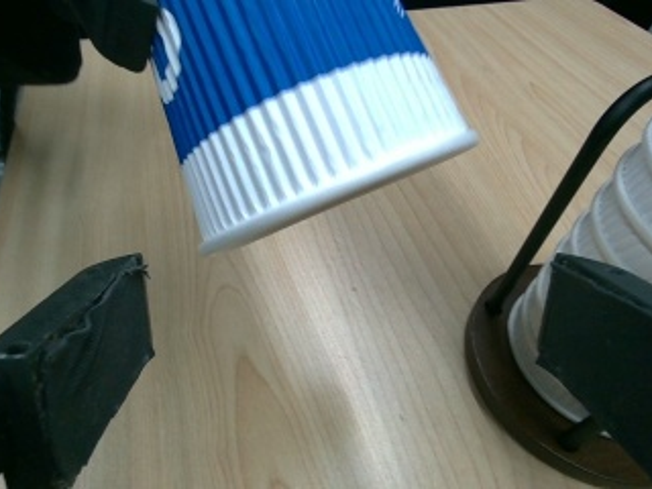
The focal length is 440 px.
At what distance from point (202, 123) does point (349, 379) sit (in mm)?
145

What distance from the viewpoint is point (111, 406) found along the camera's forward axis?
7.2cm

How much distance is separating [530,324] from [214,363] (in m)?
0.14

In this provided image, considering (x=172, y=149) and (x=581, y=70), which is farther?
(x=581, y=70)

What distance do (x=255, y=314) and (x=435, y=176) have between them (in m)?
0.16

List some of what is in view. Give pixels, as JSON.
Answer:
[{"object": "black wire holder", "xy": [575, 184]}]

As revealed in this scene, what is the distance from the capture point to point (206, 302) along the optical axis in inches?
8.84

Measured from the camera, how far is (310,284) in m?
0.24

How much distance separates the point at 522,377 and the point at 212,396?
5.37 inches

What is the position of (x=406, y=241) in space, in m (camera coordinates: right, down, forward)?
(0.047, -0.002, 0.261)

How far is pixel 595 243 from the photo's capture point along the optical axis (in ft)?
0.49

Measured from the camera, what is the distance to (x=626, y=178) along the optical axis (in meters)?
0.14

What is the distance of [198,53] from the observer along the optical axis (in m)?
0.09

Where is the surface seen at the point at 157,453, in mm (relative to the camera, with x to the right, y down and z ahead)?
(-68, 85, 176)

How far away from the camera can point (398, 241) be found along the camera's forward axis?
261mm

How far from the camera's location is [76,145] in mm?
300

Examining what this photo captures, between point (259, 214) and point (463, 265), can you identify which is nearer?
point (259, 214)

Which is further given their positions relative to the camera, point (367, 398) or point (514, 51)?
point (514, 51)
